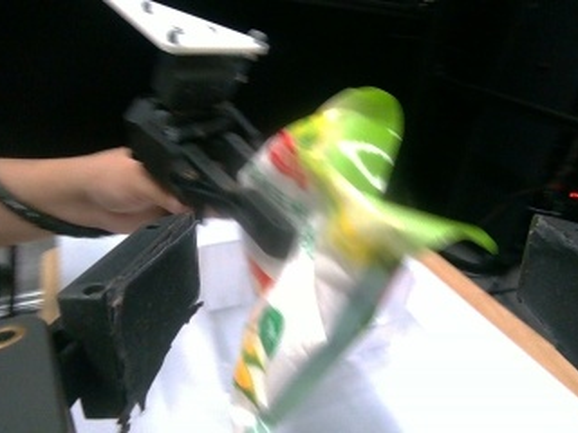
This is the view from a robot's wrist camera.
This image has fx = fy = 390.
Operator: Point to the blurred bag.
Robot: [344, 190]
